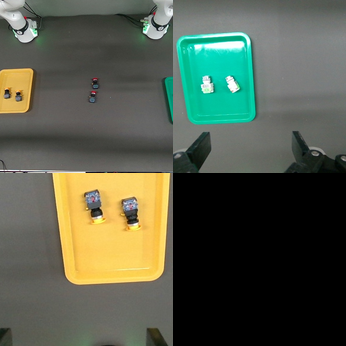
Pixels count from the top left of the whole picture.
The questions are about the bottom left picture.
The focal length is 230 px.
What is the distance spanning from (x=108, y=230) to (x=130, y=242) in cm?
6.8

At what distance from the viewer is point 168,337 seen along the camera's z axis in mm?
742

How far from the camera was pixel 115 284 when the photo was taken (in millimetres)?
666

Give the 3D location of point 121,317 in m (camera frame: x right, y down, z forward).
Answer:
(0.108, 0.182, 0.715)

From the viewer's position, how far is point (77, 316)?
2.356 feet

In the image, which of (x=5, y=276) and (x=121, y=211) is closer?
(x=121, y=211)

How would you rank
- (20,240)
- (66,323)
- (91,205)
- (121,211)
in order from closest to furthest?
1. (91,205)
2. (121,211)
3. (20,240)
4. (66,323)

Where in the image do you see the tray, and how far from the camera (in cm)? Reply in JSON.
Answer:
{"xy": [112, 254], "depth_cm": 62.6}

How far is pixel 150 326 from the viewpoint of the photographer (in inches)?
28.53

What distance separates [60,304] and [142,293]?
0.818 feet

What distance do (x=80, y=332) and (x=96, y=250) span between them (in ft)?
0.945

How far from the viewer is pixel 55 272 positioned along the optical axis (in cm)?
65.6

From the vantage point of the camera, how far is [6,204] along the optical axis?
57.9cm

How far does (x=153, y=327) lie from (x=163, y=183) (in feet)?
1.448

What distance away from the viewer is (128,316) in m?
0.711

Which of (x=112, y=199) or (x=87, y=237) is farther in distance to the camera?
(x=87, y=237)

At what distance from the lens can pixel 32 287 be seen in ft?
2.229

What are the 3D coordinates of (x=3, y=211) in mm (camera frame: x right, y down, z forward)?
(-213, -124, 587)
